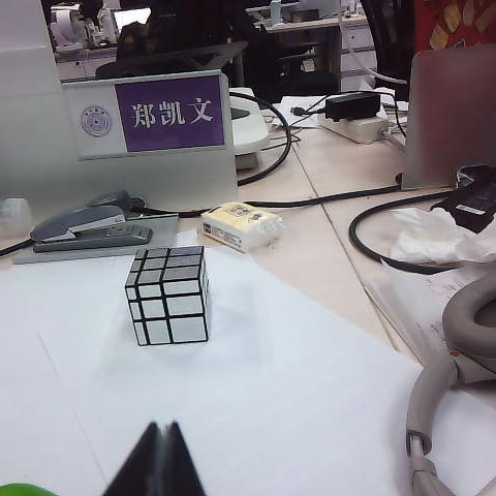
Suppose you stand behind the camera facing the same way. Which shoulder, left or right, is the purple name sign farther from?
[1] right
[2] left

1

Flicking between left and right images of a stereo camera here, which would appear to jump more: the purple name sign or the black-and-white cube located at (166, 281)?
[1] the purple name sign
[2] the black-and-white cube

2

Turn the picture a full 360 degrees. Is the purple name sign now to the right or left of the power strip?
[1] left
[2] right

1

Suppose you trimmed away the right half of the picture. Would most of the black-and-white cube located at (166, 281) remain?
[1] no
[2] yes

2

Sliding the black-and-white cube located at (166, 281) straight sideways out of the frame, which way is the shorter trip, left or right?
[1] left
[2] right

1

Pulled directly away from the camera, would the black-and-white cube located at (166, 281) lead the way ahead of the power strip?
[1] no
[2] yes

1

